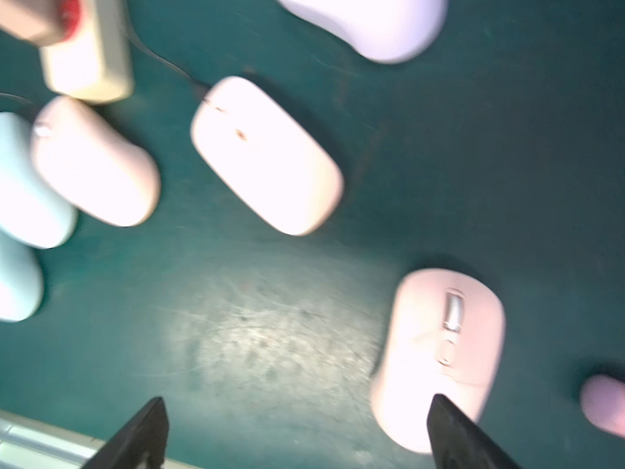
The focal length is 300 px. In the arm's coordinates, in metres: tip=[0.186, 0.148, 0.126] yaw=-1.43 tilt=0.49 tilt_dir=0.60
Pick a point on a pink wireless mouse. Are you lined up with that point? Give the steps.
Pink wireless mouse: at (445, 340)
Going straight down, the gripper lands at: (330, 324)
Error right in the picture ≈ 0.066 m
Error up in the picture ≈ 0.003 m
Picture right, in the arm's axes = (cos(yaw), sin(yaw)) = (cos(-1.43), sin(-1.43)) = (0.140, -0.990)
Picture up, in the arm's axes = (-sin(yaw), cos(yaw)) = (0.990, 0.140)
Move = error right × picture right + error up × picture up = 0.066 × (0.140, -0.990) + 0.003 × (0.990, 0.140) = (0.012, -0.065) m
Target = tip + move = (0.186, 0.148) + (0.012, -0.065) = (0.198, 0.083) m
Length of the move = √(0.012² + (-0.065)²) = 0.066 m
Lined up (within 0.02 m)? 0.066 ≥ 0.02, so no
